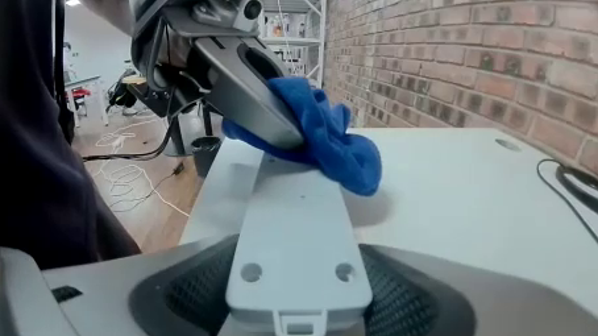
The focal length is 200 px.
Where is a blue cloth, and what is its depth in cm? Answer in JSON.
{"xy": [348, 160], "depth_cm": 13.2}
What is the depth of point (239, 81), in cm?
11.9
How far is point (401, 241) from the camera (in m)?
0.121
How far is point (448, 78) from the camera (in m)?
0.522
